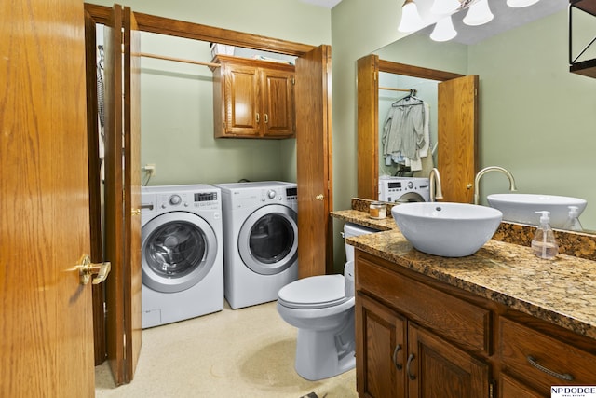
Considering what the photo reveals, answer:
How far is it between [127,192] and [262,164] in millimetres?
2019

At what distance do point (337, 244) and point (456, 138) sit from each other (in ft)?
4.17

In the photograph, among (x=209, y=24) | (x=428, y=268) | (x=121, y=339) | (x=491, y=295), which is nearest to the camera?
(x=491, y=295)

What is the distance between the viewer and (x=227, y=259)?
2734 millimetres

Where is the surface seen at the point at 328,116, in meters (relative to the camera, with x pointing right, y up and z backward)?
(0.22, 0.60, -2.38)

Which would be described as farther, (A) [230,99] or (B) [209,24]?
(A) [230,99]

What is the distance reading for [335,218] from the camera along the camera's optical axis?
8.14ft

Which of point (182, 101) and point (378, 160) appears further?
point (182, 101)

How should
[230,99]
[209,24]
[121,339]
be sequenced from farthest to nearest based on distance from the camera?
[230,99] → [209,24] → [121,339]

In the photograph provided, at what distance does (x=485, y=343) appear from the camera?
3.03 ft

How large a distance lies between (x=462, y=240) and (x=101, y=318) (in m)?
2.07

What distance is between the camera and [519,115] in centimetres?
139

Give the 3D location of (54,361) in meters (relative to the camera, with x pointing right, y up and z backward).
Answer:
(-0.49, -0.33, -0.65)

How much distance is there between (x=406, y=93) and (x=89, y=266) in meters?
1.85

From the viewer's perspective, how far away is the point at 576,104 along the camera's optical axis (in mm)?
1212

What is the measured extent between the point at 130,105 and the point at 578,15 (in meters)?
1.98

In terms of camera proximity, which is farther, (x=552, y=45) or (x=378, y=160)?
(x=378, y=160)

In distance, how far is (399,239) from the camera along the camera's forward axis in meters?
1.47

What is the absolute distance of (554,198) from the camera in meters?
1.30

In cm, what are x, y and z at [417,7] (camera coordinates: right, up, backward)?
(68, 108, -184)

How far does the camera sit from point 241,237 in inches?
104

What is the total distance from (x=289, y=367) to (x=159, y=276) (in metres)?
1.16

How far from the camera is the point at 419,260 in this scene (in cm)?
114
